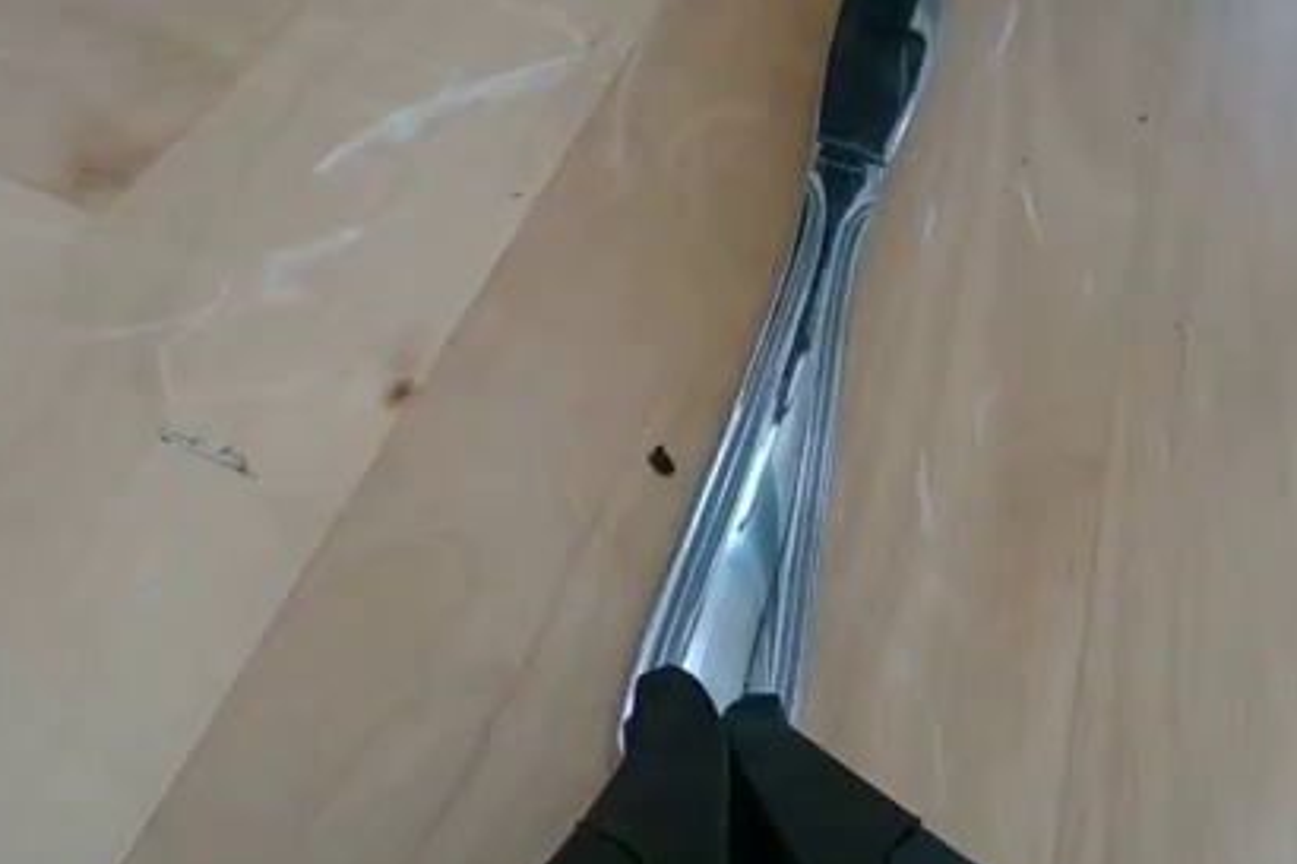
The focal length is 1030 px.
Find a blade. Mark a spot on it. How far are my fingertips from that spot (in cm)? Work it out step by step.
Where the fingertips would meet: pixel (720, 749), depth ≈ 11.0 cm
Blade: pixel (881, 55), depth ≈ 13.8 cm
Ahead = object depth - fingertip depth = 13.8 - 11.0 = 2.8 cm
Right of the fingertips ≈ 2.5 cm
Down from the fingertips ≈ -8.9 cm
Straight-line distance = sqrt(ahead^2 + right^2 + down^2) = sqrt(2.8^2 + 2.5^2 + (-8.9)^2) = 9.7 cm
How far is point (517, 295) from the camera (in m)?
0.114
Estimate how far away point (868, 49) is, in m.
0.138
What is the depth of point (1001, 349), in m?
0.127
